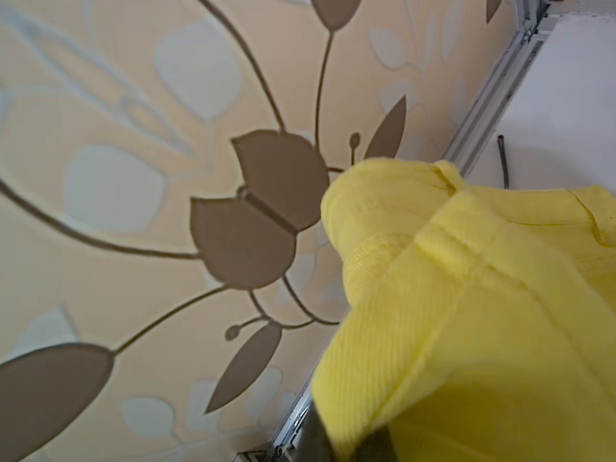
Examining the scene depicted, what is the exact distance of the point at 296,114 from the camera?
319mm

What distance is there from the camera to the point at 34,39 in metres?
0.201

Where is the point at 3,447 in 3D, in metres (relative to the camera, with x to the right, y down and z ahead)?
(-0.215, 0.145, 0.279)

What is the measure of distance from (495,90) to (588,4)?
0.521 ft

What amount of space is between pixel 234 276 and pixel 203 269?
0.113 feet

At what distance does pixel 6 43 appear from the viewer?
196 mm

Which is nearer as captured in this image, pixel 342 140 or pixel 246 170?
pixel 246 170

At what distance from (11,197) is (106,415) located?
191 mm

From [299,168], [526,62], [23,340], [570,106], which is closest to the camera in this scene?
[23,340]

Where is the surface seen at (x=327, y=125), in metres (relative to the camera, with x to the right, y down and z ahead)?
(0.021, -0.099, 0.346)

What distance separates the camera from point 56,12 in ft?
0.664

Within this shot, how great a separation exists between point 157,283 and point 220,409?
0.183 m

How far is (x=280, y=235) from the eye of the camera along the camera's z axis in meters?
0.363

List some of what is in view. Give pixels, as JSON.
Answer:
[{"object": "trousers", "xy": [524, 344]}]

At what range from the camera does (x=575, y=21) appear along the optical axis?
0.425m

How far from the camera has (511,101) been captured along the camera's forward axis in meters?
0.436

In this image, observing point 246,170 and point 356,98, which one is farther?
point 356,98

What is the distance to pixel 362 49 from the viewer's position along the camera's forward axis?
33.8 centimetres
